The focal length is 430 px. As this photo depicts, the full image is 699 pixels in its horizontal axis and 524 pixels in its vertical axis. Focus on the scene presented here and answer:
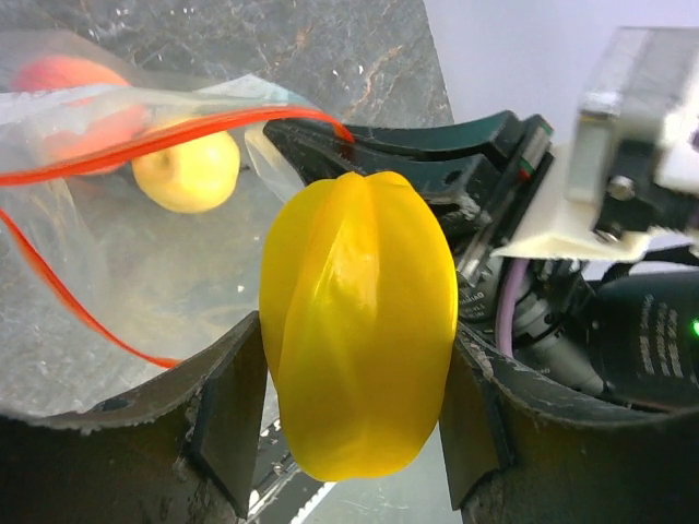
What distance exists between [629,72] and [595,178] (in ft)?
0.094

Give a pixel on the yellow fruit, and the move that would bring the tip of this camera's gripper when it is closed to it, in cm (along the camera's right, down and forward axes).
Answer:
(358, 328), offset (0.3, -0.2, -3.9)

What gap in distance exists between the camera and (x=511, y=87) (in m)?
0.652

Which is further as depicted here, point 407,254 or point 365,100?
point 365,100

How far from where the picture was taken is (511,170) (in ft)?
0.519

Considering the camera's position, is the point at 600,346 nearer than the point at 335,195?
No

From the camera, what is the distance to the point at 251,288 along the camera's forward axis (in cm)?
44.4

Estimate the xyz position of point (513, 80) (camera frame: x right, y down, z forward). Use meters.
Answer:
(0.240, -0.276, 0.644)

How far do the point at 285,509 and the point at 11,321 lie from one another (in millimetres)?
333

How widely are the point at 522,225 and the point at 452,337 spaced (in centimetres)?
6.3

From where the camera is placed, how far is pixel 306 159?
21.2 centimetres

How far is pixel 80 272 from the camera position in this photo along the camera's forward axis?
33.6 centimetres

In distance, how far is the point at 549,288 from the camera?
7.47 inches

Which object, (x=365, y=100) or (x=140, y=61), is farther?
(x=365, y=100)

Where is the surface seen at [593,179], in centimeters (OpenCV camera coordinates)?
(6.8, -2.3, 12.1)

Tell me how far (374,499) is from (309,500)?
0.387 ft

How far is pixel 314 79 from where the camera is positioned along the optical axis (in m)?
0.498

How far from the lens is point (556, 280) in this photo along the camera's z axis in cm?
19.0
